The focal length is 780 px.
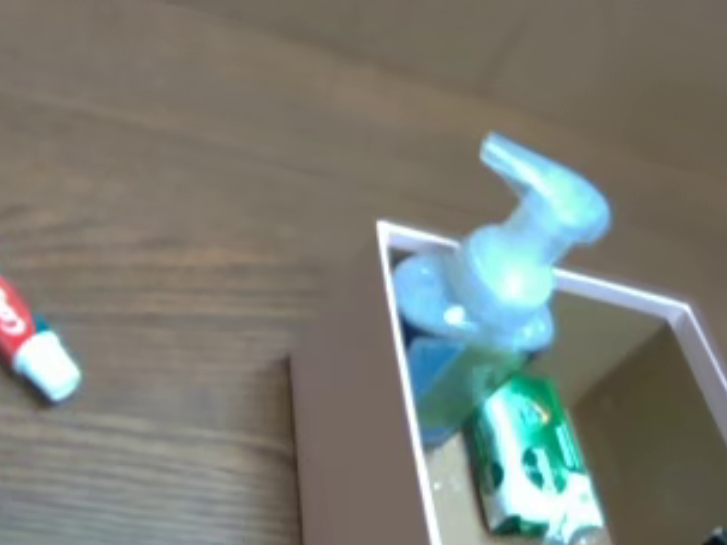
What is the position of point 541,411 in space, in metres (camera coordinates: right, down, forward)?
(0.094, 0.075, 0.422)

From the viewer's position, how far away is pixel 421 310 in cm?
32.4

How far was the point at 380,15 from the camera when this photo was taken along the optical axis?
633 mm

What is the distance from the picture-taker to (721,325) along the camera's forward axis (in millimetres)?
628

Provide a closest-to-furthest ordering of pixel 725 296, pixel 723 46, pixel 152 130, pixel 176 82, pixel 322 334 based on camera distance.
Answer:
pixel 322 334 → pixel 152 130 → pixel 176 82 → pixel 725 296 → pixel 723 46

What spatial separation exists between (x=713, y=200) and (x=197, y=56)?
52.0 cm

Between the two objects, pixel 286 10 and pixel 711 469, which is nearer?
pixel 711 469

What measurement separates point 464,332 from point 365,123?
30.4cm

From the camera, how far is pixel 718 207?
2.551ft

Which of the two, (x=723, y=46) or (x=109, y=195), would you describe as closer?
(x=109, y=195)

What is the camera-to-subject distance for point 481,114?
68.6cm

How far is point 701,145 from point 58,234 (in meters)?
0.66

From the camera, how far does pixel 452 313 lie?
325mm

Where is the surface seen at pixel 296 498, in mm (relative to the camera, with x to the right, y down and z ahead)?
(-31, 104, 355)

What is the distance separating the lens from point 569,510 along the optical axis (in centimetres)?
38.6

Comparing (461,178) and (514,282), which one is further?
(461,178)

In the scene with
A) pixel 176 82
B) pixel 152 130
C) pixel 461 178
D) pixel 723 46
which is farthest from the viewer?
pixel 723 46

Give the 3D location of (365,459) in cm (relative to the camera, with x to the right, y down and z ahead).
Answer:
(0.1, 7.2, 30.0)

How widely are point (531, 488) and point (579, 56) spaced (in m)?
0.44

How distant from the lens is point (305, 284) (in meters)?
0.45

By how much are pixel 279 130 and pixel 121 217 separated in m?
0.15

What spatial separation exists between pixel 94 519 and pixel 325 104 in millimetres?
367

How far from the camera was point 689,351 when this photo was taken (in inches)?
16.03
